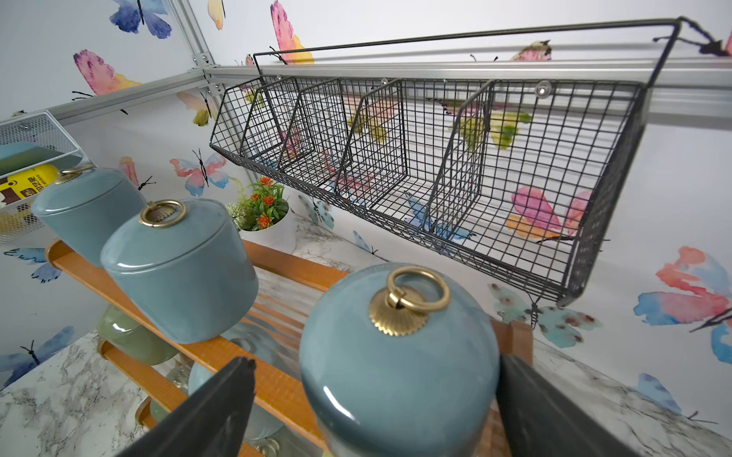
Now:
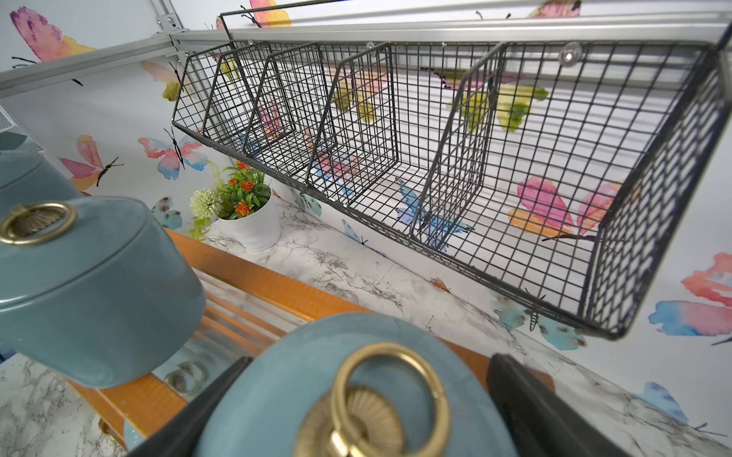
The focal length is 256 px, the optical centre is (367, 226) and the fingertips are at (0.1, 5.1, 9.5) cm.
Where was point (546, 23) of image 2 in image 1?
[524, 65]
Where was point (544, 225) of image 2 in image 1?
[533, 225]
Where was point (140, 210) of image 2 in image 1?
[221, 209]
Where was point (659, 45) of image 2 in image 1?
[606, 83]
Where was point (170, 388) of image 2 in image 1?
[237, 346]
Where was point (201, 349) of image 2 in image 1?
[246, 329]
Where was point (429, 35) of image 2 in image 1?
[432, 73]
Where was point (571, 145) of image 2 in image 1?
[550, 159]
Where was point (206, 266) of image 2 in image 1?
[253, 259]
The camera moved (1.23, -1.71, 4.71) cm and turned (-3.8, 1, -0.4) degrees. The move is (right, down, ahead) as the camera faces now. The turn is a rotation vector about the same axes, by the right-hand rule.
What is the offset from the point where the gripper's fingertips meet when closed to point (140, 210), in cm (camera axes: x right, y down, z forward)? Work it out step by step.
In image 1: (221, 209)
Lens distortion: small
Without the rotation = (221, 209) rotated by (3.8, -1, 0.4) degrees = (214, 191)
Parallax in x = 214 - 140 = 74 px
Pixels from centre = 214 - 367 = -153 px
Depth = (focal length * move right - pixels from centre * move ahead) / parallax = (256 * 1.23 - (-153) * 4.71) / 74 = (314.88 - (-720.63)) / 74 = 1035.51 / 74 = 14.0 cm
Right of the camera = (x - centre x) * depth / focal length = (140 - 367) * 14.0 / 256 = -12.4 cm
Down from the camera = (y - centre y) * depth / focal length = (210 - 226) * 14.0 / 256 = -0.9 cm
Offset = (right, down, depth) - fingertips = (-12.4, -0.9, 14.0) - (0.1, 5.1, 9.5) = (-12.5, -6.0, 4.5) cm
If I closed now, would that point be between the fingertips? no
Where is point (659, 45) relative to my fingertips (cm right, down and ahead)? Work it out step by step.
In image 1: (606, 83)
Lens distortion: small
Without the rotation = (606, 83) rotated by (3.8, -1, 0.4) degrees = (608, 64)
Parallax in x = 608 - 659 = -51 px
Pixels from centre = 608 - 367 = 241 px
Depth = (focal length * move right - pixels from centre * move ahead) / parallax = (256 * 1.23 - 241 * 4.71) / (-51) = (314.88 - 1135.11) / (-51) = -820.23 / (-51) = 16.1 cm
Right of the camera ~ 18.4 cm
Down from the camera ~ -10.7 cm
Offset = (right, down, depth) - fingertips = (18.4, -10.7, 16.1) - (0.1, 5.1, 9.5) = (18.3, -15.8, 6.6) cm
If I closed now, would that point be between the fingertips? no
